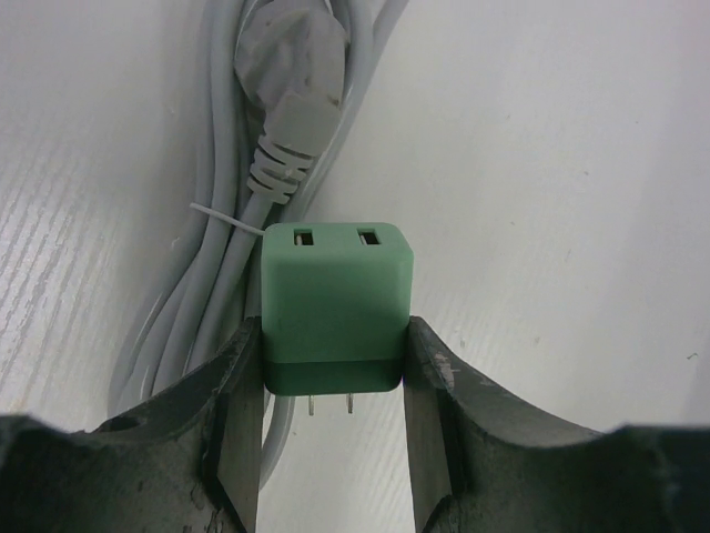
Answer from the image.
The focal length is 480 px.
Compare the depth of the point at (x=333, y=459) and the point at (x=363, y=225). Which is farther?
point at (x=333, y=459)
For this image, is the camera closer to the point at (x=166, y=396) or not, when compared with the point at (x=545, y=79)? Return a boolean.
true
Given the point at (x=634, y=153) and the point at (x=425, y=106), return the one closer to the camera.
point at (x=425, y=106)
